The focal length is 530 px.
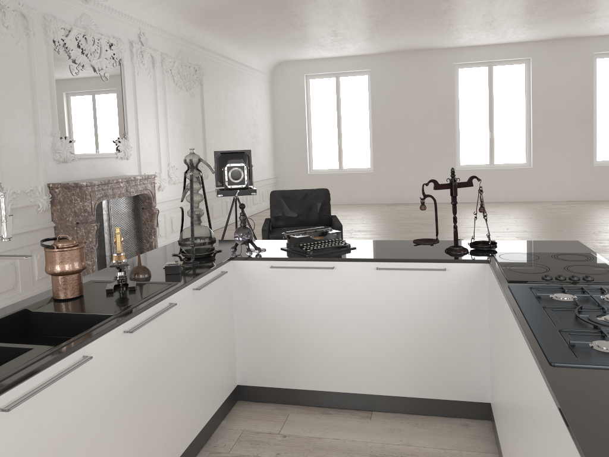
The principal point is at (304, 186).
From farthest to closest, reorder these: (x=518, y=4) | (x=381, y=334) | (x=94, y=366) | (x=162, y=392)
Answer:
1. (x=518, y=4)
2. (x=381, y=334)
3. (x=162, y=392)
4. (x=94, y=366)

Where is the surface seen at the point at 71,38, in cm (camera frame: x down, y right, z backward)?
(-174, -274, -620)

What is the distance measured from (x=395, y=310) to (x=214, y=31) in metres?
8.07

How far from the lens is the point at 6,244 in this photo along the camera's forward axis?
517 centimetres

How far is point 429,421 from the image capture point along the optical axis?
2.87 metres

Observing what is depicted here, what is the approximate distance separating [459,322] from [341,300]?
0.65 m

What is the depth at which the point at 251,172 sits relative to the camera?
7.23 metres

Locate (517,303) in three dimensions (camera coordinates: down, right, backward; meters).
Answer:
(0.45, 0.82, -2.01)

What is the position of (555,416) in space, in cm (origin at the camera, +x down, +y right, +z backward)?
(56, 61, -128)

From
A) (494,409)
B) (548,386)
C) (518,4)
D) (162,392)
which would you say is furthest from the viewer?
(518,4)

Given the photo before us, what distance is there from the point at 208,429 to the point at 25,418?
141 cm

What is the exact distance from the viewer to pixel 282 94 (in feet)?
46.1

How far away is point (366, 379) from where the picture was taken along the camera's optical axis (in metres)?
2.99

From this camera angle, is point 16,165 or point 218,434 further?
point 16,165

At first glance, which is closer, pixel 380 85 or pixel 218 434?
pixel 218 434

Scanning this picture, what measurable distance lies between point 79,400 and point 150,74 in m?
6.80

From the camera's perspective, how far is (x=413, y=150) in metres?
13.4

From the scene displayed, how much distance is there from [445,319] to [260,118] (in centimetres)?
1061

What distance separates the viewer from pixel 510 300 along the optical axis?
2.06 meters

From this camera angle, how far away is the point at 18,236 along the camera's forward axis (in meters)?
5.32

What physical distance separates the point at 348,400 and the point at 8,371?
196 cm

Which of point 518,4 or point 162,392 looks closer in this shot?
point 162,392

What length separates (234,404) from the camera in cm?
315
